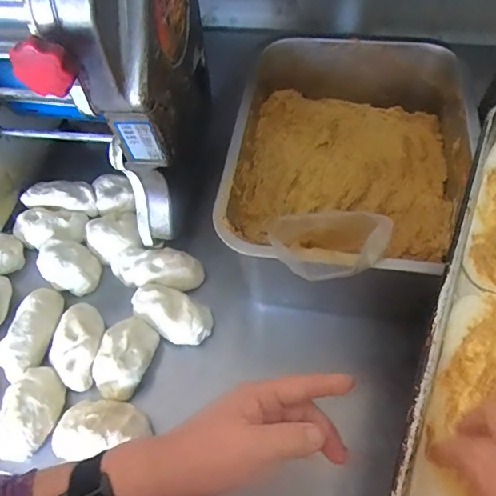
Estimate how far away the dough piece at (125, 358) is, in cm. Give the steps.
Endpoints: (142, 318), (102, 396)
True size ≈ 9.7 cm
Size in the image = sqrt((142 - 102)^2 + (396 - 318)^2) = 88 px
Focal length ≈ 470 px
Distance = focal length * true size / size in the image = 470 * 9.7 / 88 = 51.8 cm
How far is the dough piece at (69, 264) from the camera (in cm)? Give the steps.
Endpoints: (37, 266), (101, 266)
True size ≈ 8.2 cm
Size in the image = 101 - 37 = 64 px
Distance = focal length * true size / size in the image = 470 * 8.2 / 64 = 60.2 cm
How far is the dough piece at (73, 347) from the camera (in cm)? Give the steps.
Endpoints: (86, 303), (67, 388)
True size ≈ 9.8 cm
Size in the image = sqrt((86 - 67)^2 + (388 - 303)^2) = 87 px
Distance = focal length * true size / size in the image = 470 * 9.8 / 87 = 52.9 cm
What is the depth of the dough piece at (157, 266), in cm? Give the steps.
Endpoints: (110, 265), (204, 272)
True size ≈ 11.8 cm
Size in the image = sqrt((204 - 110)^2 + (272 - 265)^2) = 94 px
Distance = focal length * true size / size in the image = 470 * 11.8 / 94 = 59.0 cm
